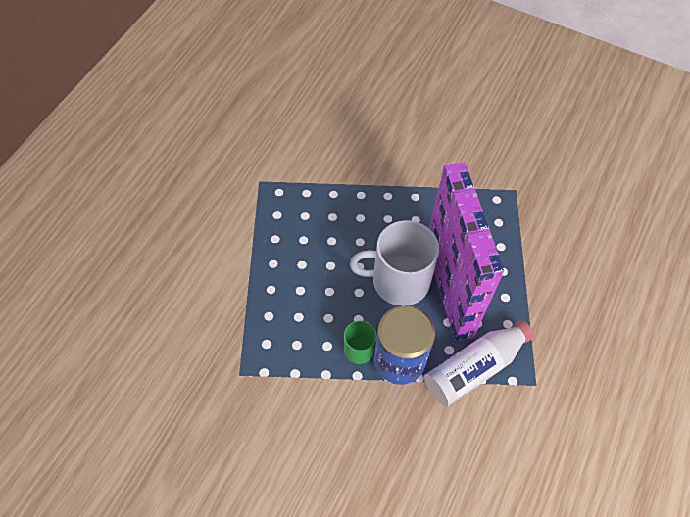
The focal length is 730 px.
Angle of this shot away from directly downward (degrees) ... 29°
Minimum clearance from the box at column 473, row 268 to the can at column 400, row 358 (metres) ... 0.050 m
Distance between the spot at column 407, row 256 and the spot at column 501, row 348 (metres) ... 0.211 m
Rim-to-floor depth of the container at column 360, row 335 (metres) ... 0.048 m
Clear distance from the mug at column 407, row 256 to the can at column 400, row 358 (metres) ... 0.051 m
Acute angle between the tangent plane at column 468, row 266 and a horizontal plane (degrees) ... 90°
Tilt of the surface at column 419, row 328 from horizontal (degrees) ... 0°
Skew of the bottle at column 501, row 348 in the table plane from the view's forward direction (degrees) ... 53°
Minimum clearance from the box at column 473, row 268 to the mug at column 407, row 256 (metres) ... 0.008 m
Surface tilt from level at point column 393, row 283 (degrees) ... 90°
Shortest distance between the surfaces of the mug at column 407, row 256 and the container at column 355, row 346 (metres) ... 0.066 m
